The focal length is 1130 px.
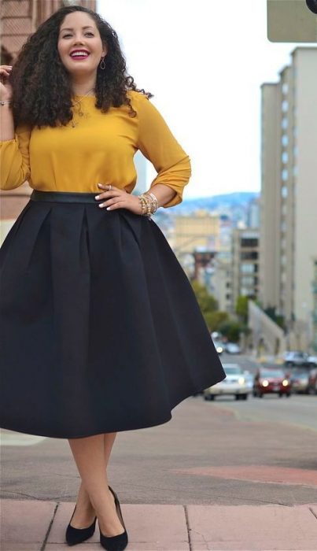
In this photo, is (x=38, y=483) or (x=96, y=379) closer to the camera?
(x=96, y=379)

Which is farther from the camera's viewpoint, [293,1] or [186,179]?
[293,1]

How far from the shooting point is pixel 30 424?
156 inches

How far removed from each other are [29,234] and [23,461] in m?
4.18

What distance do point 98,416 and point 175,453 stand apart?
609 centimetres

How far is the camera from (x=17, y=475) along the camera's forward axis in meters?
6.79

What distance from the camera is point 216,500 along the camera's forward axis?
5.47 metres

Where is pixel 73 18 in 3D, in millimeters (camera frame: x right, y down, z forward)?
(-331, -1000, 4398)

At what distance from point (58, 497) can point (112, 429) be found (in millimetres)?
1789

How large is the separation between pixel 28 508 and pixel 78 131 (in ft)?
5.87

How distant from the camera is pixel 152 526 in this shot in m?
4.67

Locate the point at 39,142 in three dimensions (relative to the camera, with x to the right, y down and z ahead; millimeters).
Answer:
(-448, -503, 4266)

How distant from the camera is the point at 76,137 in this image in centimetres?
423

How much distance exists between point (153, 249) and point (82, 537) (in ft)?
3.80

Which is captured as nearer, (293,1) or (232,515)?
(232,515)

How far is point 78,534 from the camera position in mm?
4406

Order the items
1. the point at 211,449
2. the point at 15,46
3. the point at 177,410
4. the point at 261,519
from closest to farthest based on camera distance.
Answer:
the point at 261,519, the point at 211,449, the point at 15,46, the point at 177,410

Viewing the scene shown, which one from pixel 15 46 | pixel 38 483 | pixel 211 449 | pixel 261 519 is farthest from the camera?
pixel 15 46

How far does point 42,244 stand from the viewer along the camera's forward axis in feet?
13.7

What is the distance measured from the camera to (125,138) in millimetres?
4328

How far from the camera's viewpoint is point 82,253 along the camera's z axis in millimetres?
4141

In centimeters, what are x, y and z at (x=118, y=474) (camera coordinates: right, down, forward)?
(-24, 121, 688)

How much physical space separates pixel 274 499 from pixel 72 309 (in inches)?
76.1
